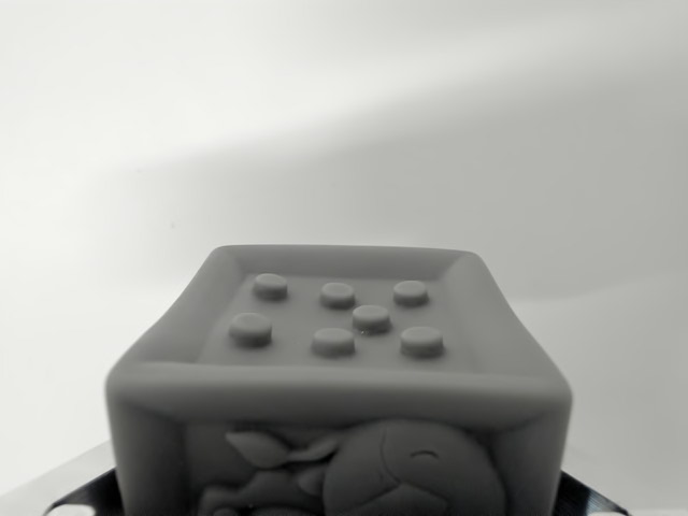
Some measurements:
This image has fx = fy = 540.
Query: Please identify which of point [2, 58] and point [110, 339] is nearest the camera.
1. point [2, 58] 2. point [110, 339]
Result: 1. point [2, 58]
Query: Compute the depth of point [312, 320] in camera coordinates.
1. 7in 2. 3in 3. 13in
Result: 2. 3in
Query: How far off is point [25, 69] from whoever took this picture?
1. 13in 2. 7in 3. 19in 4. 9in
Result: 2. 7in
Query: Which has the lower depth value, point [312, 464] or point [260, 117]?
1. point [260, 117] 2. point [312, 464]
Result: 2. point [312, 464]
Query: What's the length of the vector from point [110, 339] to point [2, 58]?
1. 3in 2. 8in 3. 4in 4. 5in
Result: 3. 4in
Query: Is it more than 20in from the camera to point [108, 146]?
1. No 2. Yes
Result: 1. No
